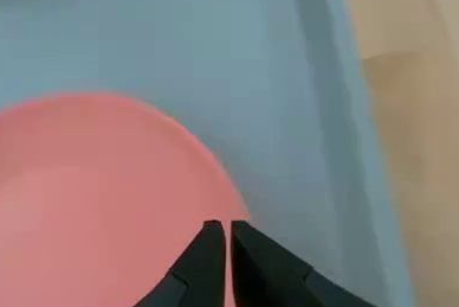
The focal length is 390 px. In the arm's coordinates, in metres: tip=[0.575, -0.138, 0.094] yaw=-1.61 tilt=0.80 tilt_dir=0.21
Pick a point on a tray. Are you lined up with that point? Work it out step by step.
Tray: at (218, 40)
Spot straight below the gripper: (259, 285)
Offset right in the image: about -0.016 m
Offset up in the image: about 0.152 m
Image right, in the arm's axes = (cos(yaw), sin(yaw)) = (cos(-1.61), sin(-1.61)) = (-0.039, -0.999)
Image up, in the arm's axes = (-sin(yaw), cos(yaw)) = (0.999, -0.039)
Move = offset right * image right + offset up * image up = -0.016 * (-0.039, -0.999) + 0.152 * (0.999, -0.039) = (0.152, 0.010) m
New position = tip + move = (0.575, -0.138) + (0.152, 0.010) = (0.727, -0.128) m
Length of the move = sqrt(0.152^2 + 0.010^2) = 0.152 m
Lined up (within 0.02 m)? 0.152 >= 0.02, so no
